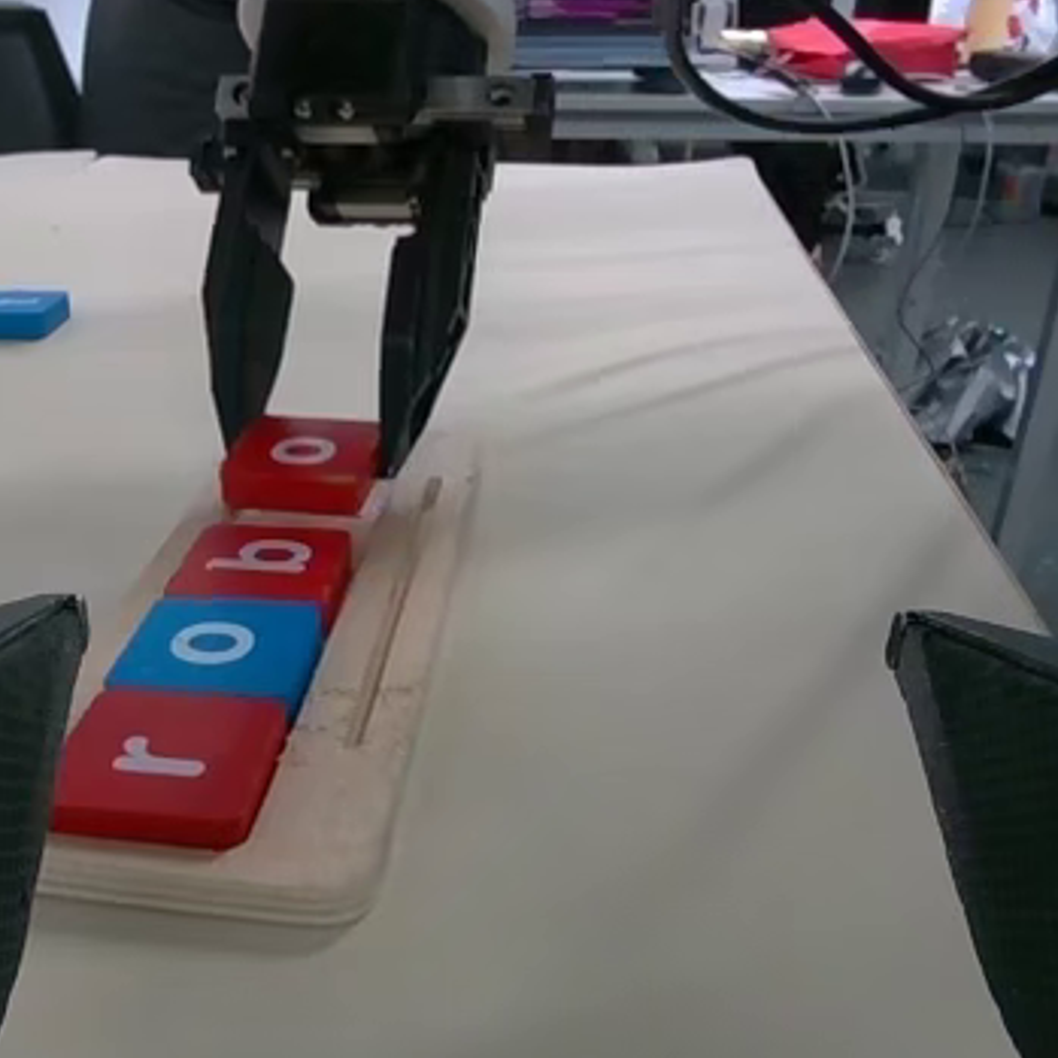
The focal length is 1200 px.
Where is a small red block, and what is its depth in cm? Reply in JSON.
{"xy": [295, 465], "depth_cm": 24.4}
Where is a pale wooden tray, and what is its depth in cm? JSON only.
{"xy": [307, 868], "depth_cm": 15.9}
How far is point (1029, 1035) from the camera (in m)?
0.08
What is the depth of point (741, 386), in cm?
35.5
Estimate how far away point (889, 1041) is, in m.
0.13
